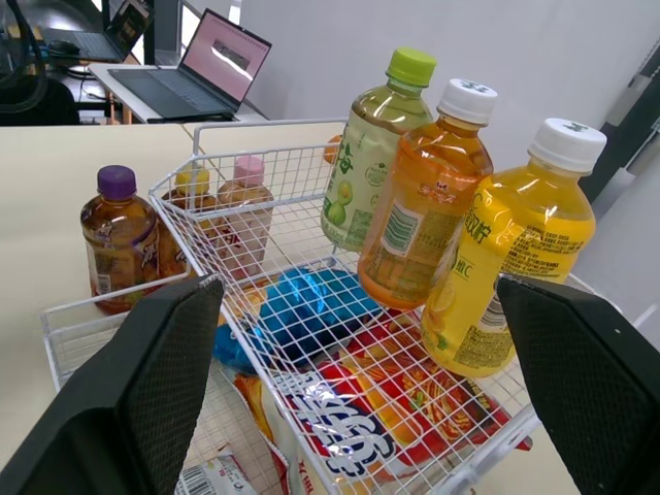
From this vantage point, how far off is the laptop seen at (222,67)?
around 111.9 centimetres
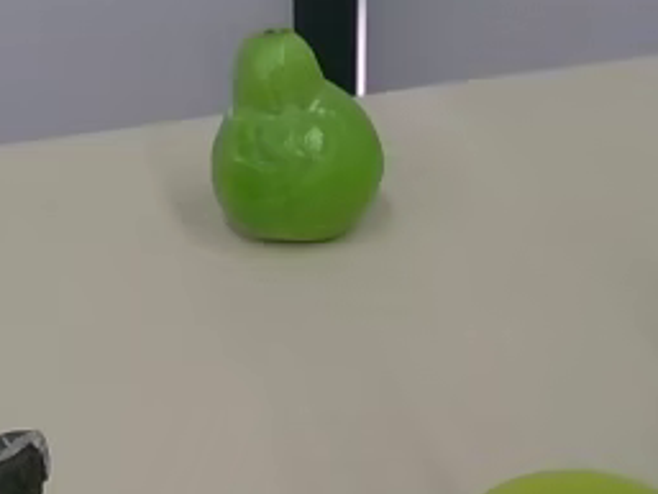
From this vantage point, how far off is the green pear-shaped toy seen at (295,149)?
around 41.8 centimetres
